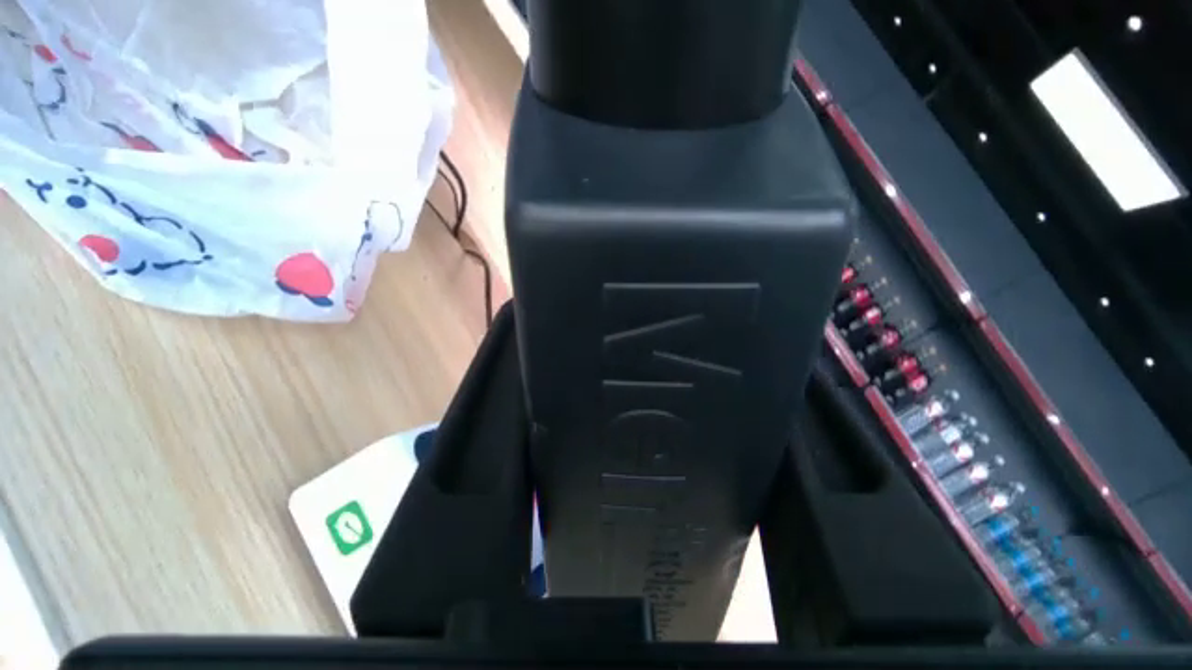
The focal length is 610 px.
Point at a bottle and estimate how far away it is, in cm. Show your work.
Pixel: (995, 499)
Edges: (965, 518), (1019, 482)
Apparent span = √((1019 - 965)² + (518 - 482)²) = 65 px
True span ≈ 18.6 cm
Depth = focal length · true span / apparent span = 610 · 18.6 / 65 = 174.6 cm
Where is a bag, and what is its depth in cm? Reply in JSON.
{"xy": [220, 170], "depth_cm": 27.9}
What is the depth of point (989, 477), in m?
1.710
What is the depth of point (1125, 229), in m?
2.189
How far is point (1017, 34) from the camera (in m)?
2.198
